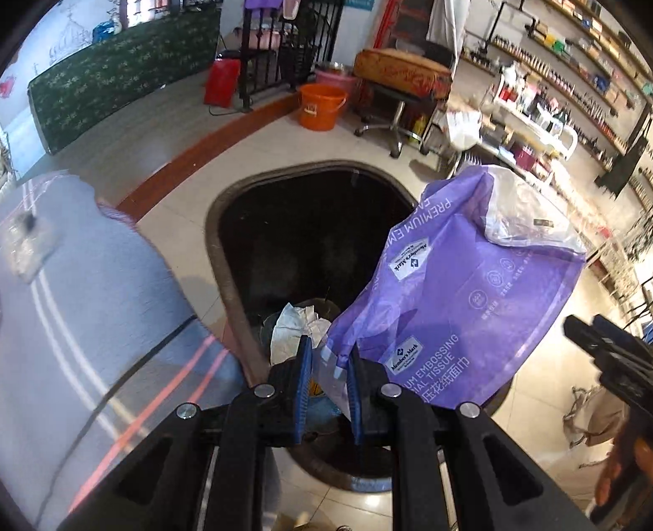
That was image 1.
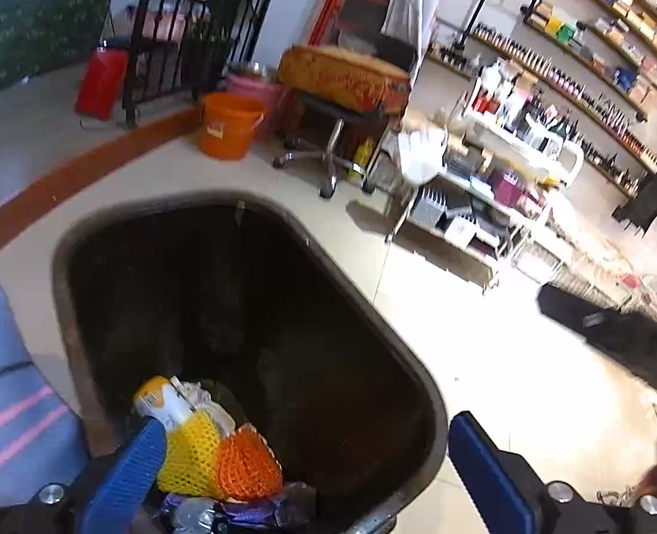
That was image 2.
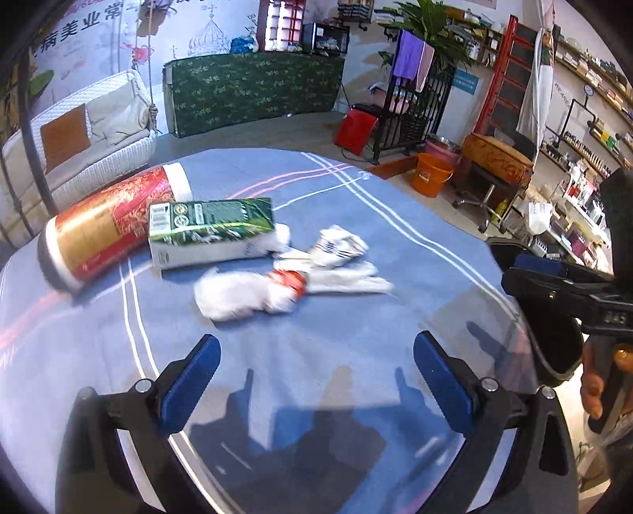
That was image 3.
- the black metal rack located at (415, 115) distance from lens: 159 cm
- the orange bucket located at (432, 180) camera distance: 156 cm
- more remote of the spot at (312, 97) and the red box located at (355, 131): The spot at (312, 97)
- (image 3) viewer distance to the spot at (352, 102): 237 cm
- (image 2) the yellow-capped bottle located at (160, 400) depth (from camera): 38 cm
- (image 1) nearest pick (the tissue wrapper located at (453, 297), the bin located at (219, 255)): The tissue wrapper
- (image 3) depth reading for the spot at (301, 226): 27 cm
